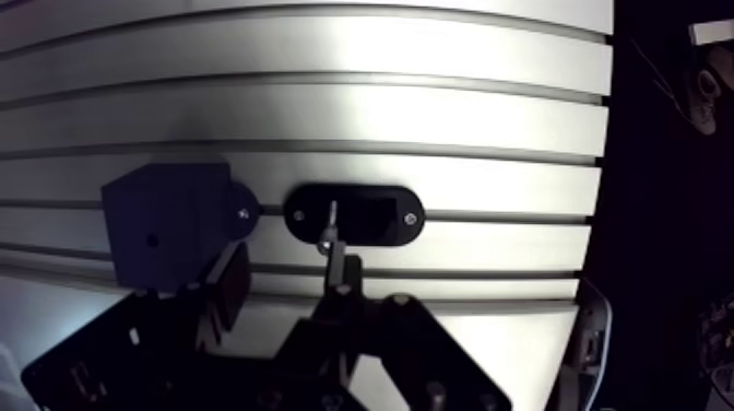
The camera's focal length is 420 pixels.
| real distance the point at column 139, row 181 to the point at column 246, row 257 | 13.9 cm |
| nearest pick (the point at column 139, row 181, the point at column 546, row 160) | The point at column 139, row 181 |
| depth of the point at column 495, row 84 | 28.9 cm |
| the point at column 246, row 257 depth value | 17.3 cm |
